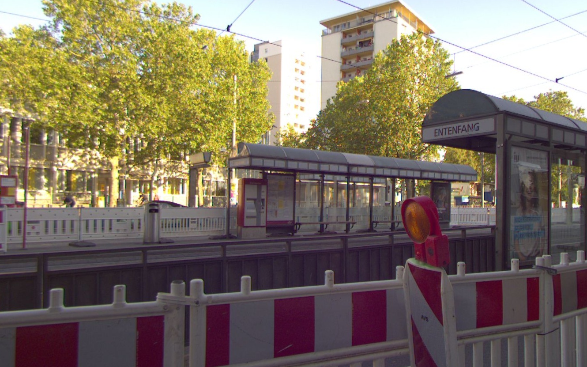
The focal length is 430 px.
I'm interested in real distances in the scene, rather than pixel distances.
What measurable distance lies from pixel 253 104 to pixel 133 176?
46.0 feet

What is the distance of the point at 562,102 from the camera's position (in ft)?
204

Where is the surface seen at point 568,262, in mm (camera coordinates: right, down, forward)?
(5891, 1635, 8854)

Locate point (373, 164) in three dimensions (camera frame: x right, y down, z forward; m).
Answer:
(3.06, -0.68, 16.41)

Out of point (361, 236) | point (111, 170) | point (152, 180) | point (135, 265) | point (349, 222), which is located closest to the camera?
point (135, 265)

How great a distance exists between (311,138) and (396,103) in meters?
13.9

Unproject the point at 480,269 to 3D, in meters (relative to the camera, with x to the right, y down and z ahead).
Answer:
(2.73, 1.20, 6.11)

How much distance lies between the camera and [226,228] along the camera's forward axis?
15087 millimetres

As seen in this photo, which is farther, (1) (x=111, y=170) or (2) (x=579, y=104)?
(2) (x=579, y=104)

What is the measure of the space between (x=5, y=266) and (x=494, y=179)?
1012cm

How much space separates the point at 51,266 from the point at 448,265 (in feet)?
26.0

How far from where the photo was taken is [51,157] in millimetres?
38881

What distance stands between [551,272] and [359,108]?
54698 mm

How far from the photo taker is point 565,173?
738 cm

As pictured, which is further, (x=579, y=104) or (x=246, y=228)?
(x=579, y=104)

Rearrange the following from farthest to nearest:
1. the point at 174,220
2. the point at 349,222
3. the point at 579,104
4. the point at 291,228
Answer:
1. the point at 579,104
2. the point at 349,222
3. the point at 291,228
4. the point at 174,220

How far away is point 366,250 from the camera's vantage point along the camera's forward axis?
12.2 meters

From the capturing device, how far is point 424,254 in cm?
549

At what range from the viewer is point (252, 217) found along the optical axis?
1479 cm

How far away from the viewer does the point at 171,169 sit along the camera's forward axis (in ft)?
163

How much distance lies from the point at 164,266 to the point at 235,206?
569cm

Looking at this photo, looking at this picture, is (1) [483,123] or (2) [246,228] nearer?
(1) [483,123]

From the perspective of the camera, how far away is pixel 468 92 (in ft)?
22.7
